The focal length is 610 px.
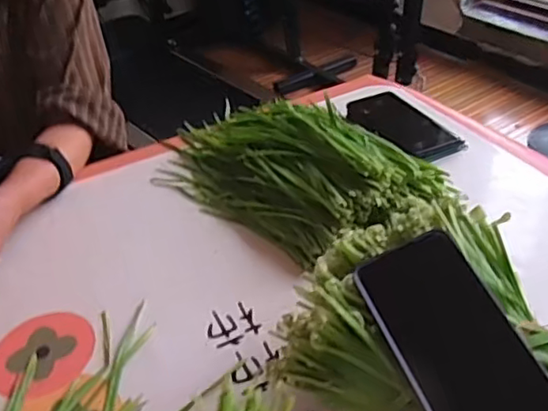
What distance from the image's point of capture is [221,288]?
1.962 feet

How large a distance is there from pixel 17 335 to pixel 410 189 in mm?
409

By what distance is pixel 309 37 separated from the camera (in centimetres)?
252.2

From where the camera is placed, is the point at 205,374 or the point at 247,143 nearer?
the point at 205,374

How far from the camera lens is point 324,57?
8.342 feet

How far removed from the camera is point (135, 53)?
2573mm

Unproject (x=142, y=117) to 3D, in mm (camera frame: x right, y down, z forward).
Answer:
(-559, -375, 2638)

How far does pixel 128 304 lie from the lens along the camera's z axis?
596mm

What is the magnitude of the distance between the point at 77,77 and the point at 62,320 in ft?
1.24

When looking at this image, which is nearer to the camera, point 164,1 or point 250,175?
point 250,175

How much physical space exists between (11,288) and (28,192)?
10.9cm

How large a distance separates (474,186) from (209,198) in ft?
1.03

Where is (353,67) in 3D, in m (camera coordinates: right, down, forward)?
(0.322, -0.557, 2.478)

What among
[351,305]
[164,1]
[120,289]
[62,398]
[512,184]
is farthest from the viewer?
[164,1]

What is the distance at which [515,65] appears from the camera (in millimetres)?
2389

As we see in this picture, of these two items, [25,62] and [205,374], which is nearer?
[205,374]

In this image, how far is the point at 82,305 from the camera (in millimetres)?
607

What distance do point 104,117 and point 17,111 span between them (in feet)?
0.40

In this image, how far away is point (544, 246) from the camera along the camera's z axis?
2.097 feet

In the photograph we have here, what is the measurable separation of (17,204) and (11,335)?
142 mm

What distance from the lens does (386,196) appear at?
0.62m

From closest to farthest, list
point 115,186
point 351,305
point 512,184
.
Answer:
point 351,305 < point 512,184 < point 115,186

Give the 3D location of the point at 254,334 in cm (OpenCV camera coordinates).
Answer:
(-1.7, 11.6, 54.5)
